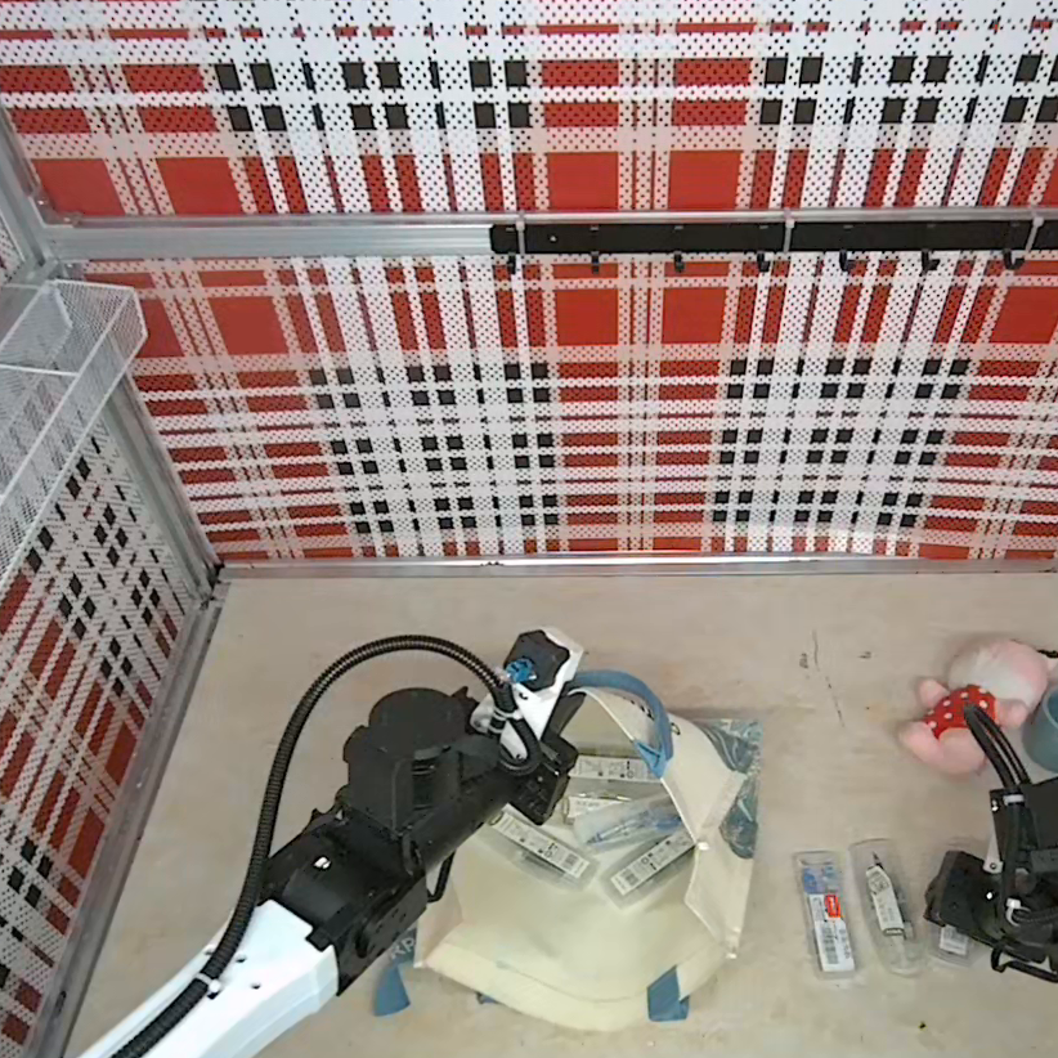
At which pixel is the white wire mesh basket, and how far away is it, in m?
(58, 375), 0.792 m
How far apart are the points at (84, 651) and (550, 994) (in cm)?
62.9
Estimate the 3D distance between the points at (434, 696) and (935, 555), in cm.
89.7
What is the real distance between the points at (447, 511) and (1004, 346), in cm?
69.5
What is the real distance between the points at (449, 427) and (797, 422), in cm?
41.6
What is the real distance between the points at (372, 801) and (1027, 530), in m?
1.00
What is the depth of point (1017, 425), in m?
1.12
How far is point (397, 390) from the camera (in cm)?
108.7
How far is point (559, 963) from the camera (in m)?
0.85
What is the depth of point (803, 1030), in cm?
86.2
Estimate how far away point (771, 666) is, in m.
1.13
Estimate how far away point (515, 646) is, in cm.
61.8
